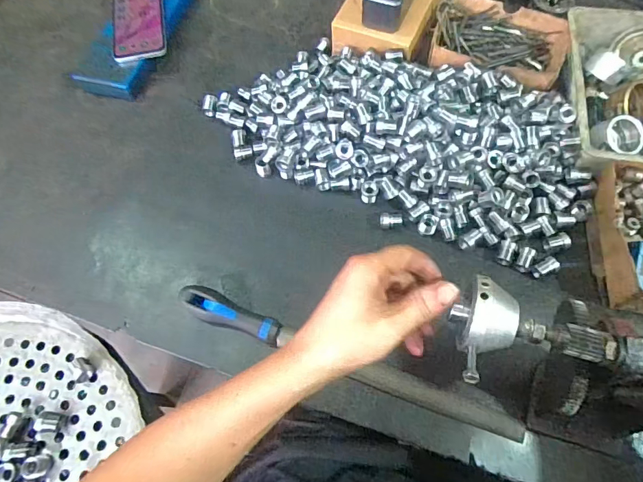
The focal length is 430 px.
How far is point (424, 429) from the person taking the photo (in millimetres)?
431

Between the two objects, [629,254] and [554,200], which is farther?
[554,200]

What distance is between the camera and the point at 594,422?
1.351 ft

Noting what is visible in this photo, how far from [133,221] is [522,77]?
0.531 metres

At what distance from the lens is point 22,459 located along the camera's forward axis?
18.14 inches

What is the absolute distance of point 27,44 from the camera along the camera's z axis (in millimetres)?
654

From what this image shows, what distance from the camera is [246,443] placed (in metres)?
0.304

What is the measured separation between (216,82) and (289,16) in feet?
0.577

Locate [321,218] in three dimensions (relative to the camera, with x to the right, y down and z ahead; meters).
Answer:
(-0.001, -0.028, 0.518)

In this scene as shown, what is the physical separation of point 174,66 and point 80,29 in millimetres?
187

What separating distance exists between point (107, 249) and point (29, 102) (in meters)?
0.295

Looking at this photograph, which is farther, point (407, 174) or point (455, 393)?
point (407, 174)

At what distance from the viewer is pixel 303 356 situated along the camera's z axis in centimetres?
29.5

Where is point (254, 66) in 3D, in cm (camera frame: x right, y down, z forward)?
(-10.3, -26.8, 63.4)

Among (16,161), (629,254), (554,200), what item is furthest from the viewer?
(16,161)

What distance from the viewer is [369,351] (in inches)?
11.23

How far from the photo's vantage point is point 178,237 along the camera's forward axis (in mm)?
510

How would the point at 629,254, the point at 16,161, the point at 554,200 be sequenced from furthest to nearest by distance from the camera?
1. the point at 16,161
2. the point at 554,200
3. the point at 629,254

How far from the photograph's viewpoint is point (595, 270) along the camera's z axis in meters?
0.482

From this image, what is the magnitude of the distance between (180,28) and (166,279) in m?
0.405

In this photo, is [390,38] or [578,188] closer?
[578,188]

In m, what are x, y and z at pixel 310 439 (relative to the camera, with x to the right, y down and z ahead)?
(-0.014, 0.239, 0.539)

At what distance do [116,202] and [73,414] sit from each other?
0.804ft
